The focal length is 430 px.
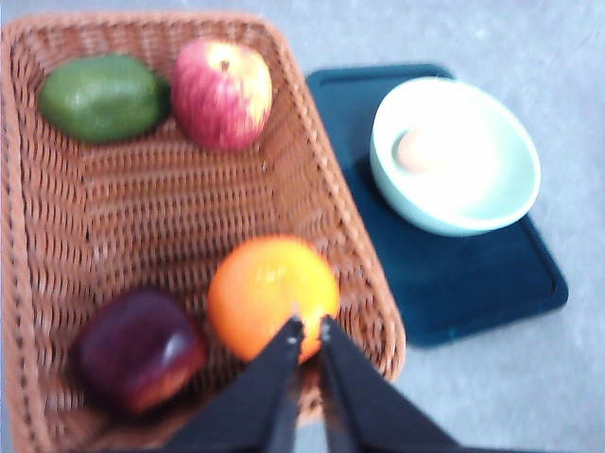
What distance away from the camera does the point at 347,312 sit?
0.27 m

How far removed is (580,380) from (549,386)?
0.03 meters

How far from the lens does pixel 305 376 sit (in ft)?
0.83

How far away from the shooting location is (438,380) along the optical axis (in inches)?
12.09

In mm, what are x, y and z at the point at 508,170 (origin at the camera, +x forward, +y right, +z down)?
(365, 164, -47)

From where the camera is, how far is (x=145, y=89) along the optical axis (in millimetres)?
292

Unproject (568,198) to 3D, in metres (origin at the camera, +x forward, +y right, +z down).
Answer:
(0.424, 0.249, -0.027)

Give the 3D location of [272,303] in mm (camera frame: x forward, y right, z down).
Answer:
(234, -23, 43)

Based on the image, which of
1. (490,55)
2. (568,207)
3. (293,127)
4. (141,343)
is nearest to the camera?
(141,343)

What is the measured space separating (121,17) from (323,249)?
0.22 m

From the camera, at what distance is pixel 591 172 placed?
0.45 metres

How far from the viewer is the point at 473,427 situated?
0.30 meters

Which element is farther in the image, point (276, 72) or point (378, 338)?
point (276, 72)

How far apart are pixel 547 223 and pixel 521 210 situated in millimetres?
106

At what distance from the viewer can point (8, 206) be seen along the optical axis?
22.9 cm

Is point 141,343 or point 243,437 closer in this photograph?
point 243,437

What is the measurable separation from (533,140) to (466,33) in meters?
0.15

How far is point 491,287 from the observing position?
35.1 centimetres

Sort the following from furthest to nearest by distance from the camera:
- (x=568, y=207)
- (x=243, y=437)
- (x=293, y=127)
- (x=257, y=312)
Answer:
(x=568, y=207), (x=293, y=127), (x=257, y=312), (x=243, y=437)

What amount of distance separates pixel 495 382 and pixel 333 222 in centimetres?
17.2

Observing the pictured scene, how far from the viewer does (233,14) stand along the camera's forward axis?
1.108 ft

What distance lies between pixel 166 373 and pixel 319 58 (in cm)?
32.8

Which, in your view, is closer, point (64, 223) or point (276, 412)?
point (276, 412)
